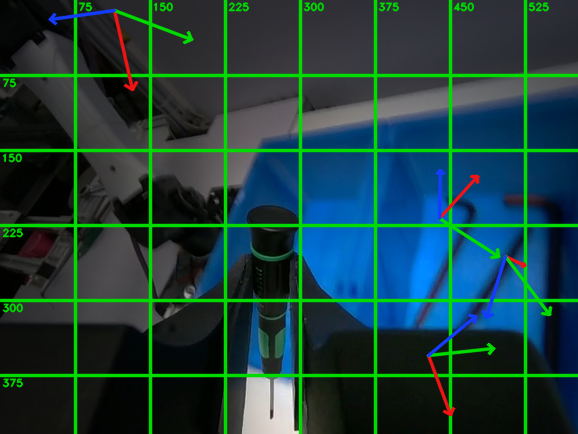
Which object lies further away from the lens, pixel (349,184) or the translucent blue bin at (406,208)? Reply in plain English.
Given pixel (349,184) and the translucent blue bin at (406,208), the farther one from the lens is pixel (349,184).
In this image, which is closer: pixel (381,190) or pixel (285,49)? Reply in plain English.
When pixel (381,190) and pixel (285,49) are compared by distance to the camera, the closer is pixel (381,190).
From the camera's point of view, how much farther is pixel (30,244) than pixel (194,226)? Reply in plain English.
The offset in depth of pixel (30,244) relative to pixel (194,226) is 0.382 metres.
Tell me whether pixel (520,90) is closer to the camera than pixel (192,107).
yes
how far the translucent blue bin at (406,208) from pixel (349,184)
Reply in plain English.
From the translucent blue bin at (406,208) to pixel (349,184) it is 0.090 metres.
